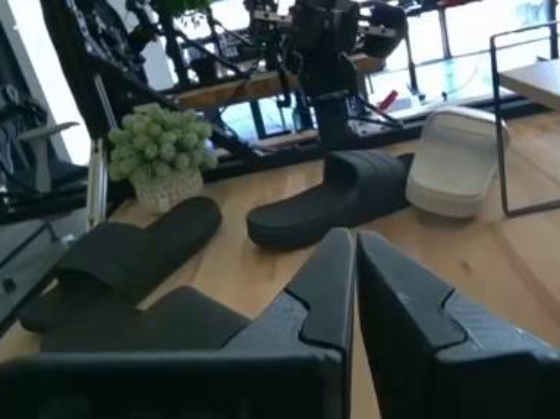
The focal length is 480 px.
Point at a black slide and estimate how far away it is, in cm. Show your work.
Position in the image: (358, 194)
Endpoints: (248, 226), (411, 164)
Apparent size = sqrt((411 - 248)^2 + (226 - 164)^2) = 174 px
Real size: about 19.9 cm
Depth = focal length * real size / apparent size = 480 * 19.9 / 174 = 54.9 cm
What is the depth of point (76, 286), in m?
0.46
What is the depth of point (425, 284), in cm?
7.6
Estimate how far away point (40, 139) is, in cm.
82.2
